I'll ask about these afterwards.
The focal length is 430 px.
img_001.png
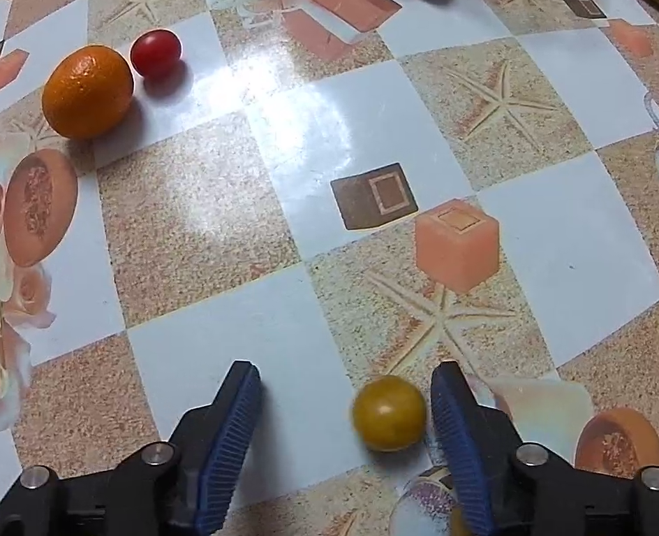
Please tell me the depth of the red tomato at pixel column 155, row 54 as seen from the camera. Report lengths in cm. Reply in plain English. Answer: Approximately 14.6 centimetres.
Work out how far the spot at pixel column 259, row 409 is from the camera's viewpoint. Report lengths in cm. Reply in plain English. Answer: Its depth is about 12.3 centimetres.
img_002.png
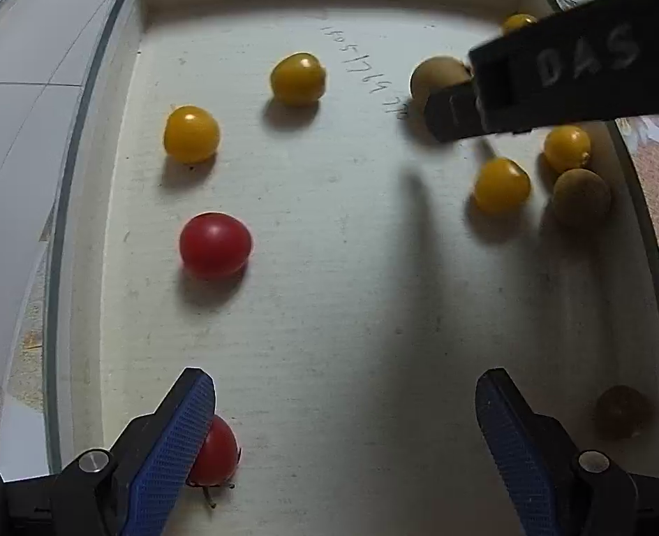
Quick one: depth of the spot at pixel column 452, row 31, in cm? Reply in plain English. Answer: Estimated at 18.6 centimetres.
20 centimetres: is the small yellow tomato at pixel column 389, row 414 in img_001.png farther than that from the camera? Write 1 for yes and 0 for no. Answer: 0
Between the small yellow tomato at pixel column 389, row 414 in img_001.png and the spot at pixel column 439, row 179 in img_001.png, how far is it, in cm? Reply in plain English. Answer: Around 8.0 centimetres, point to point.
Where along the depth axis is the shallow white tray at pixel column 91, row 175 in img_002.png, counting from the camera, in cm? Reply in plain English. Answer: Approximately 13.9 centimetres.
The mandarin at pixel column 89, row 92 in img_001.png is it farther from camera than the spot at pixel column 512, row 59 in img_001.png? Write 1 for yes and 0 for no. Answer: 0
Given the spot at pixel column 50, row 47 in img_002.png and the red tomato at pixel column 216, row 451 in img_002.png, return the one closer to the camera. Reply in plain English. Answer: The red tomato at pixel column 216, row 451 in img_002.png is the nearer one.
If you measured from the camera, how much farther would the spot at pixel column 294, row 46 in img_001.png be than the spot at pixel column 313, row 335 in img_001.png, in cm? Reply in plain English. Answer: About 3.1 centimetres further away.
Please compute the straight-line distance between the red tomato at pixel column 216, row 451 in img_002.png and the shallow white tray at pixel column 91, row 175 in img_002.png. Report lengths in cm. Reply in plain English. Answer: Close to 10.5 centimetres.
